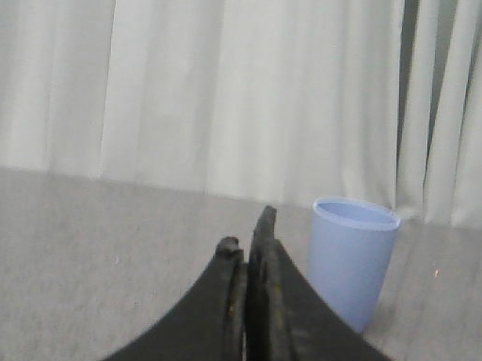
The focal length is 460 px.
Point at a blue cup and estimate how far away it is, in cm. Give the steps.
Location: (353, 233)
Opposite edges: (309, 251), (385, 273)
Span in pixels = √((385 − 309)² + (273 − 251)²) = 79 px
True span ≈ 6.8 cm
Distance from the camera = focal length × true span / span in pixels = 460 × 6.8 / 79 = 39.6 cm
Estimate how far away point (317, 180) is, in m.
0.823
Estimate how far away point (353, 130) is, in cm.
80.0
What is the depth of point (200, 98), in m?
0.779
